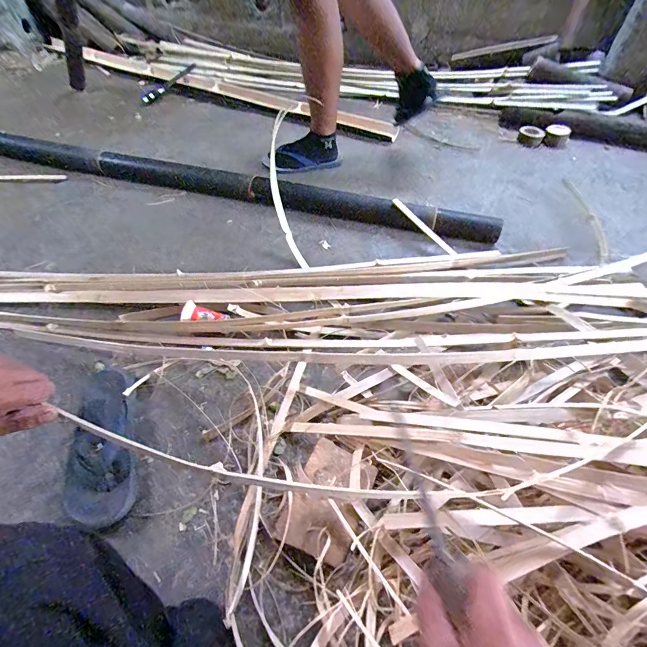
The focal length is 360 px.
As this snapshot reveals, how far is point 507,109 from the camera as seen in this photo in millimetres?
1361

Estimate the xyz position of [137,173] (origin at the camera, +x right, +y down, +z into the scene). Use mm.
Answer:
(-579, -466, 1128)

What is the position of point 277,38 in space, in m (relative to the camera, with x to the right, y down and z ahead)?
(-0.262, -1.613, 2.049)

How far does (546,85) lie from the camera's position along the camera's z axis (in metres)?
1.394

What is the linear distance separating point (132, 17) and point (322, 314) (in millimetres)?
1711

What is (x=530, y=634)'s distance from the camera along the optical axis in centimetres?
24.3

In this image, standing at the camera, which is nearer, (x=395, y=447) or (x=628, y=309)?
(x=395, y=447)

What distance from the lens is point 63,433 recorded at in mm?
681

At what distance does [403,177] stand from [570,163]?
54.1cm

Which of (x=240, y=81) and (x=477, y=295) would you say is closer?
(x=477, y=295)

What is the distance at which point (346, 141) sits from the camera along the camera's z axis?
1.245 meters

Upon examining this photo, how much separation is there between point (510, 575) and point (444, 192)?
1.028 metres

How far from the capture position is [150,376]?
0.735 meters

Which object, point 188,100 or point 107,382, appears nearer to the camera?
point 107,382

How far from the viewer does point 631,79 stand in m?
1.386

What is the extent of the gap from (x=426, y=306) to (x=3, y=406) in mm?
714

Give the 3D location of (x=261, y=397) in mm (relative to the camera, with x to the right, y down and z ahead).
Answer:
(-120, 144, 699)

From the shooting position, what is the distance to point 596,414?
56.3 centimetres

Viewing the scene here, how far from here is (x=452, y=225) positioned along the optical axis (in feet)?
3.181

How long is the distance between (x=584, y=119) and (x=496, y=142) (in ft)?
0.939

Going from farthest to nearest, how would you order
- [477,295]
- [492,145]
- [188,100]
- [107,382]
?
[188,100] > [492,145] > [477,295] > [107,382]

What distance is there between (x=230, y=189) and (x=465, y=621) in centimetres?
114.6

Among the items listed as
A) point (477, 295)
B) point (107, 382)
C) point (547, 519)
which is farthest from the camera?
point (477, 295)
